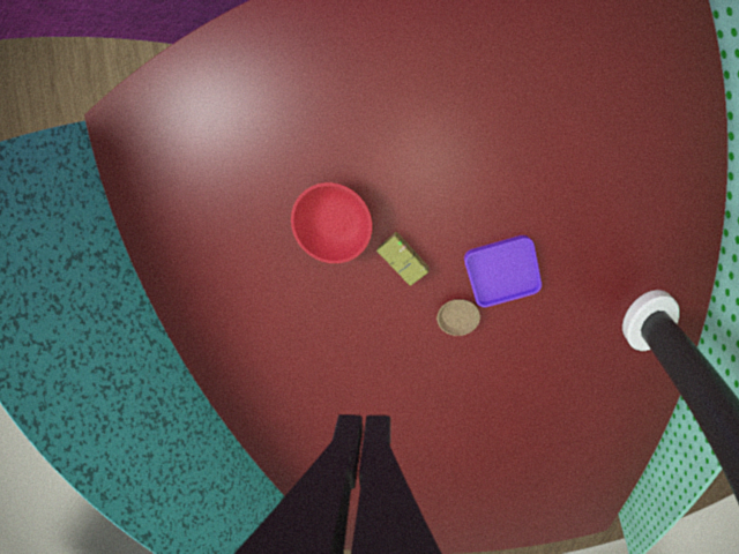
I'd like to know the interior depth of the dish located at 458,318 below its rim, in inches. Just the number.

0.3

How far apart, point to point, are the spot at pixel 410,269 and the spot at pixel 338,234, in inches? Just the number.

3.6

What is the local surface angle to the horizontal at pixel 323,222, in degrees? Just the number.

1

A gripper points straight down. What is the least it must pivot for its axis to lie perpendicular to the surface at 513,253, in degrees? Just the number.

0

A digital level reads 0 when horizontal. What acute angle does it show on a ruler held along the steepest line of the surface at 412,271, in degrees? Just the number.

0

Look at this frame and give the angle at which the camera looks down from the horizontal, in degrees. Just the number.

61

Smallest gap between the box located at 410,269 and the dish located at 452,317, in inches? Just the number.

1.9

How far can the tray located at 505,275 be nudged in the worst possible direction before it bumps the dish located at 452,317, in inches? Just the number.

0.2

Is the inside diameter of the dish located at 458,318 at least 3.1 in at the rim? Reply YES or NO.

NO

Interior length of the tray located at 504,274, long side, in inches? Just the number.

3.0

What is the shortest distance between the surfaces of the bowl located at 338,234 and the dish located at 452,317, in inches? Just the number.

4.7

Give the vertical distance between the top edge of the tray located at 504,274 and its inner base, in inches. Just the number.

0.3

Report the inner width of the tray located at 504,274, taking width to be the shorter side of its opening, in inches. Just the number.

2.7

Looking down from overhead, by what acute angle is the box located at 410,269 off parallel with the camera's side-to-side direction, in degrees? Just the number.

46

